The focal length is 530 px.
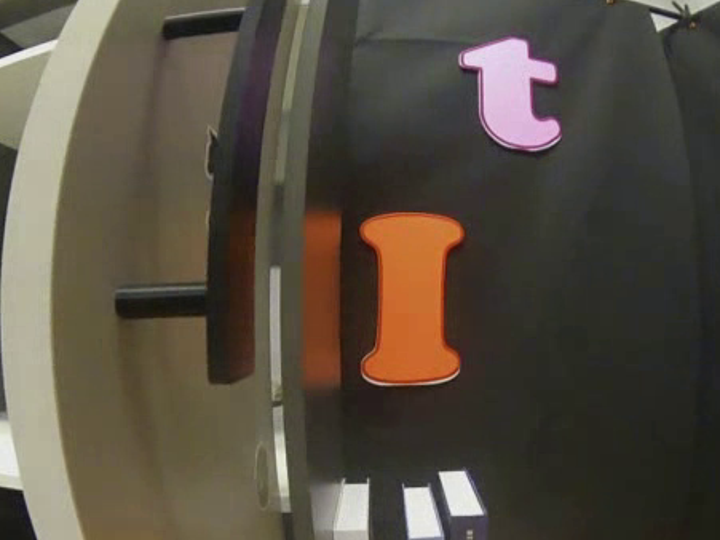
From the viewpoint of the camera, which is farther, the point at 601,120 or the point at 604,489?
the point at 601,120

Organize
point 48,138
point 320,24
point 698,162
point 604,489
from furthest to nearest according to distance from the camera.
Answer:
point 698,162, point 604,489, point 320,24, point 48,138

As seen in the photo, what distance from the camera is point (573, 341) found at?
807mm

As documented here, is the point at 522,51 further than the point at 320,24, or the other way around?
the point at 522,51

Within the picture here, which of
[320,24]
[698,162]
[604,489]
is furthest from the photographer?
[698,162]

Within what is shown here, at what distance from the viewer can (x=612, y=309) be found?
2.670 ft

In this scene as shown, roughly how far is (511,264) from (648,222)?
29.4 centimetres

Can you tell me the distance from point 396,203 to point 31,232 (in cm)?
77.6

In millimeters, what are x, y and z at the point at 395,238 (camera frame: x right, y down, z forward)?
(56, -58, 828)

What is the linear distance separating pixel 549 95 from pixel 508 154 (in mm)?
182

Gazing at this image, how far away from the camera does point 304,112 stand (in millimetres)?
362

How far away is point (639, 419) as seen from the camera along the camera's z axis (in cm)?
77.9

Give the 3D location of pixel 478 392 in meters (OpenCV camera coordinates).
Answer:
(0.195, 0.227, 0.799)

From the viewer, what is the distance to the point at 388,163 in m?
0.861

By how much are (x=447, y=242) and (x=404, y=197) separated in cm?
11.4

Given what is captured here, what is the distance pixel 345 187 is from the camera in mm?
856

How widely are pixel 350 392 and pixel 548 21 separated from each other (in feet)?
3.078

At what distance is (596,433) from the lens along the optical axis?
780 mm

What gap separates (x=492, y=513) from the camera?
0.765m

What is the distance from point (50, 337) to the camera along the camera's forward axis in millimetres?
92

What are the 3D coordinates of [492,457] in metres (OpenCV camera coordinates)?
(0.221, 0.357, 0.781)

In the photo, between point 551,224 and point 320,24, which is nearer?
point 320,24

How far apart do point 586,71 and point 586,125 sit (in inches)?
6.13
